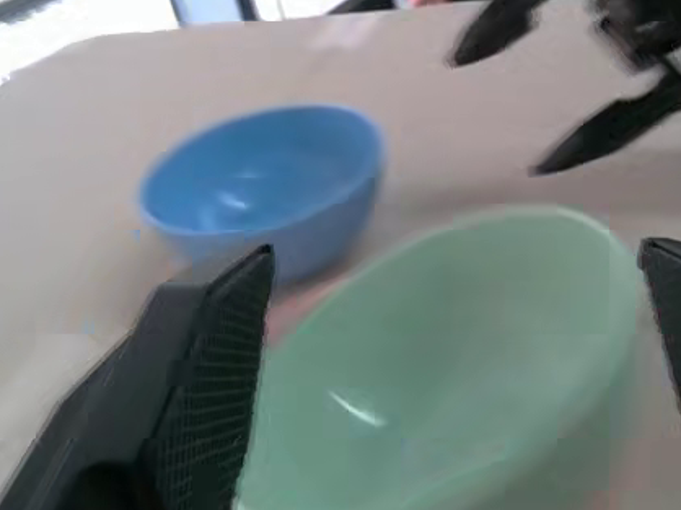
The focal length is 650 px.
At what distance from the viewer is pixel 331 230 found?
0.34 metres

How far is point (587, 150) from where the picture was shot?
311mm

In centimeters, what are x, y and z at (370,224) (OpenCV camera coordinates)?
(1.8, -1.9, 37.8)

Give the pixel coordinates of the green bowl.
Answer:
(442, 383)

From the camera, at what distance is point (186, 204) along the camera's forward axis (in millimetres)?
391

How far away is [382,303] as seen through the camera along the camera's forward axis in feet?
0.85

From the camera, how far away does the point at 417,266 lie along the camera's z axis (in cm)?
25.9

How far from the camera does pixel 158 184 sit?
383mm

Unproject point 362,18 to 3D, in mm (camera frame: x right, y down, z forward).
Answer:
(24, -261, 691)

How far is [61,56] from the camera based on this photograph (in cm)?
85.8

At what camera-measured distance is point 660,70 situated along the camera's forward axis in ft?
0.97
